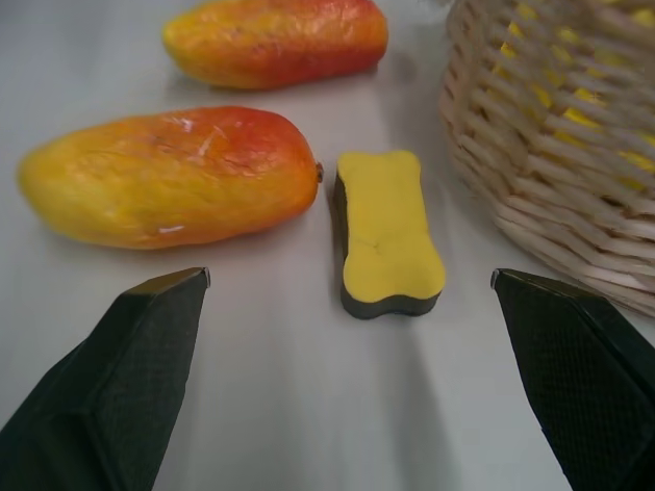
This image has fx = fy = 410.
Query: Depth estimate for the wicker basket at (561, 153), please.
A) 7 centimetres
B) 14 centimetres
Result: B
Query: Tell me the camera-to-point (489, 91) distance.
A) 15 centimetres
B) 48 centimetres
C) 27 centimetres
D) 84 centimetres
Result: A
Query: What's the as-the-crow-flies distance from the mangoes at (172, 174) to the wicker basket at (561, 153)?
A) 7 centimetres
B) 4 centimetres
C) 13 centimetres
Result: C
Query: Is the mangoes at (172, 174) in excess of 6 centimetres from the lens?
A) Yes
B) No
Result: A
